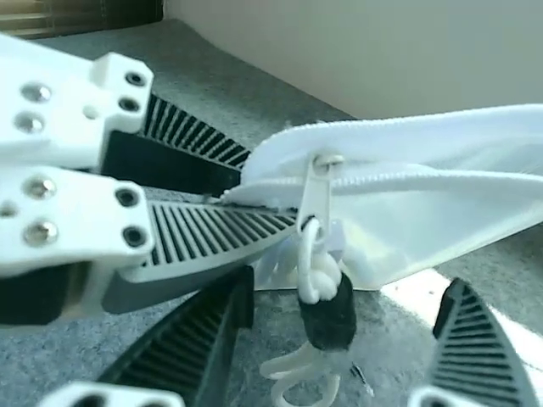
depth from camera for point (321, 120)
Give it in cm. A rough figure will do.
Roughly 52 cm from the viewpoint.
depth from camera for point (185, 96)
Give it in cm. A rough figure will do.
Roughly 52 cm from the viewpoint.
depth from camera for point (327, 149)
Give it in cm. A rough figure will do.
Roughly 12 cm from the viewpoint.
